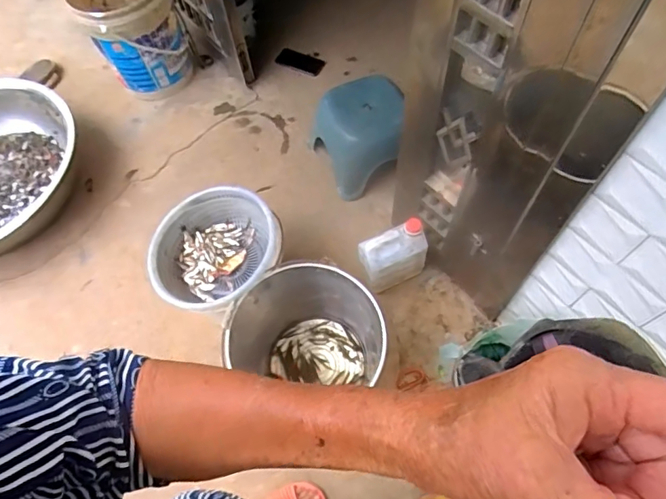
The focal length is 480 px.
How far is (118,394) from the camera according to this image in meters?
0.268

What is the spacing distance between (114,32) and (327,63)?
69.6cm

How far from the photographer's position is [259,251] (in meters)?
1.160

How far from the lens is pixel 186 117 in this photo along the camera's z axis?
5.160 feet

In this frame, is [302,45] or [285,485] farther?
[302,45]

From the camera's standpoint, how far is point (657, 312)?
75.8 cm

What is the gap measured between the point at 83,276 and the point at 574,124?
4.213 feet

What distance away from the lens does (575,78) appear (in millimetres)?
624

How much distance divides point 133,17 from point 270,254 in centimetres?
80.5

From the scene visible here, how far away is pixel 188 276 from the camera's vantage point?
114.5cm

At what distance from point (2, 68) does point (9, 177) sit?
0.501 m

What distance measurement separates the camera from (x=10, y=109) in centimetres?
145.2

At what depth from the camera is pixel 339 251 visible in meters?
1.450

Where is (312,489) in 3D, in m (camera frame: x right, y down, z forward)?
(-0.046, 0.531, 1.062)

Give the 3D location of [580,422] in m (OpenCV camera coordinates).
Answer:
(0.085, 0.060, 0.165)

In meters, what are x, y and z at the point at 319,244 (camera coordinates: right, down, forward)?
(-0.043, -0.016, 1.471)

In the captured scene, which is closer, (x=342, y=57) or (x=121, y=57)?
(x=121, y=57)

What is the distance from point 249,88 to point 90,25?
49.5 cm

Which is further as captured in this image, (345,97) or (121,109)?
(121,109)

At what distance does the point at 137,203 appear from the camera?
146.0 cm

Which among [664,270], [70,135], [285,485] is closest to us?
[664,270]

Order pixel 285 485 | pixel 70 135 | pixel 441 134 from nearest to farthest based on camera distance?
pixel 441 134, pixel 285 485, pixel 70 135

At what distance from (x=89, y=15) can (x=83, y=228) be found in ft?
1.961
